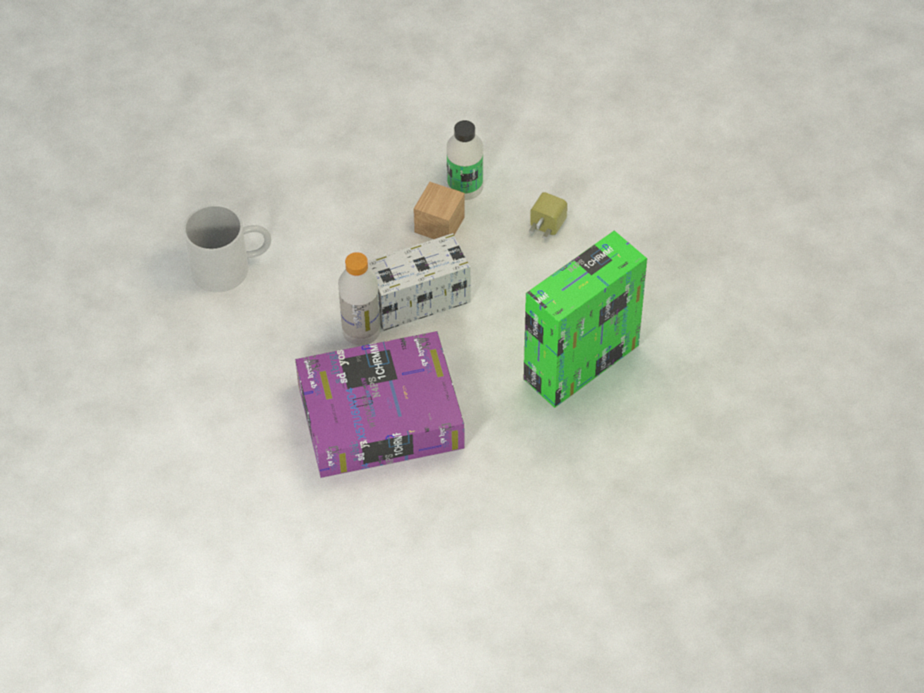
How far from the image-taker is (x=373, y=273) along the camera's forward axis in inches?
117.65

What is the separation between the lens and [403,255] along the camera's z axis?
3053 mm

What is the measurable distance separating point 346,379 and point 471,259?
0.30 metres

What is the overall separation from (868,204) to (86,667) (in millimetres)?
1279

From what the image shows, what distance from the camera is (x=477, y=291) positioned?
3118 millimetres

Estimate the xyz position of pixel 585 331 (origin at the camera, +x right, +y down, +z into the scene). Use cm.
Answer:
(16.1, -2.0, 291.6)

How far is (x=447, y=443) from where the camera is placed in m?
2.94

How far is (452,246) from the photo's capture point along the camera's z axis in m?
3.06

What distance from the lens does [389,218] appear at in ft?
10.48

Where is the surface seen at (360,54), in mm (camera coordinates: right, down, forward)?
(-153, -441, 3382)

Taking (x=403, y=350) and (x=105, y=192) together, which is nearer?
(x=403, y=350)

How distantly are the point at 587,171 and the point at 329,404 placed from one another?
1.881ft

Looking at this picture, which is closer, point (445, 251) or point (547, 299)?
point (547, 299)

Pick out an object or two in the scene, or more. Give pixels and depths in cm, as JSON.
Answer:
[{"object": "plug", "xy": [548, 214], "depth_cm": 314.2}]

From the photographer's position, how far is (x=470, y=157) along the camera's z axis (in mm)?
3143

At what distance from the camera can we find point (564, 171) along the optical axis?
3.25 m

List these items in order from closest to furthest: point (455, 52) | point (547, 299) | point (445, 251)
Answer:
point (547, 299) < point (445, 251) < point (455, 52)

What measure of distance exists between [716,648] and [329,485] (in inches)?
21.49
